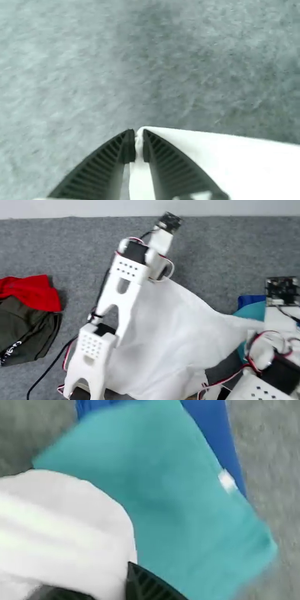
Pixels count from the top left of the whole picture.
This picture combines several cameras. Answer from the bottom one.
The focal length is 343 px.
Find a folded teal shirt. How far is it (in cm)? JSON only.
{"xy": [176, 483], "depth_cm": 27.1}
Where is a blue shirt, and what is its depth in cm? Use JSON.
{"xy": [206, 406], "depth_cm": 31.5}
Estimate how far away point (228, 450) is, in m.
0.313
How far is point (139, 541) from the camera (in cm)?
26.1
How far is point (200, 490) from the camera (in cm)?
27.6
